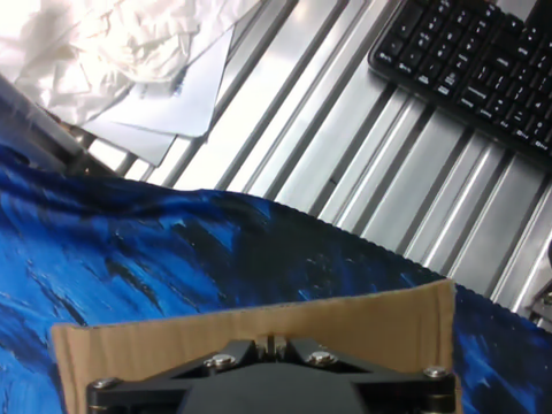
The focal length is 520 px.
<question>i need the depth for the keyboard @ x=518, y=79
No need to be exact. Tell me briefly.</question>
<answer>Relative to the camera, the keyboard @ x=518, y=79 sits at a depth of 45 cm.</answer>
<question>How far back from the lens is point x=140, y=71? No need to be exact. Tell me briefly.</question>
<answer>From the lens, point x=140, y=71 is about 45 cm away.</answer>
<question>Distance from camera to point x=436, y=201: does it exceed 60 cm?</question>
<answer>nope</answer>
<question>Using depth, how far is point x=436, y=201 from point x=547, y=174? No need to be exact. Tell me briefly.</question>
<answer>Between point x=436, y=201 and point x=547, y=174, the distance is 10 cm.</answer>
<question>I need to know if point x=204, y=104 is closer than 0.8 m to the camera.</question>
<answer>yep</answer>
